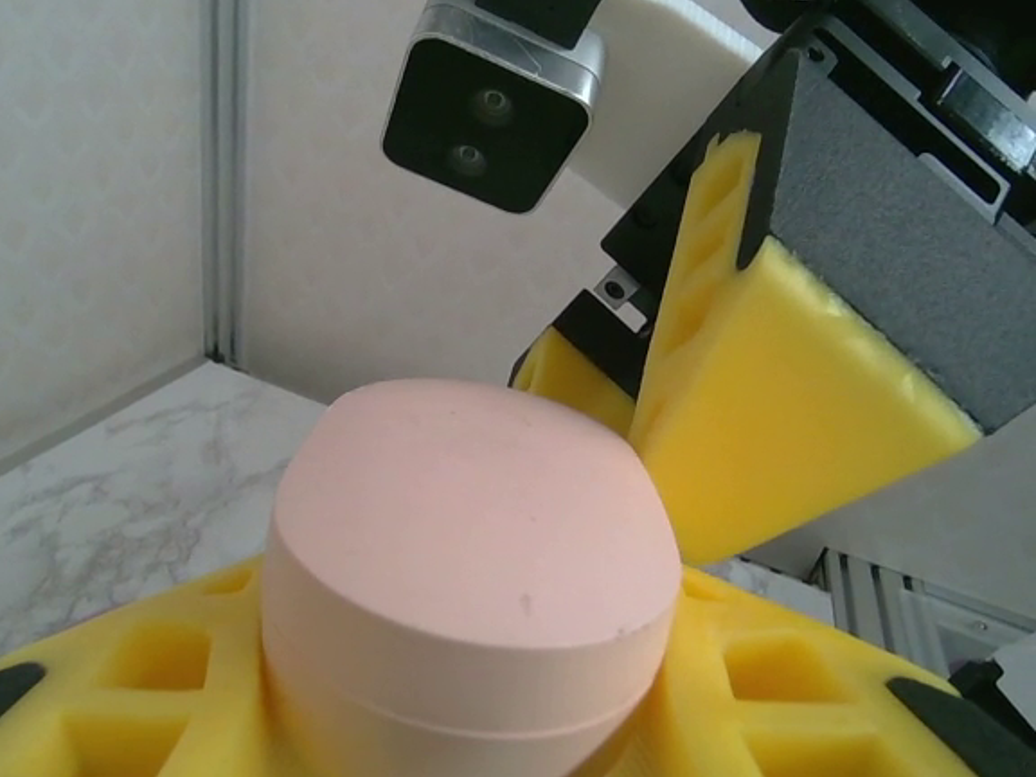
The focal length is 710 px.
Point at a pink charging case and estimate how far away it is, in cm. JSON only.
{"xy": [470, 583], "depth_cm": 5.6}
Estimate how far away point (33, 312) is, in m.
0.63
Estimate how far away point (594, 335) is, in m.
0.17
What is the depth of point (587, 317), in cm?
17.5
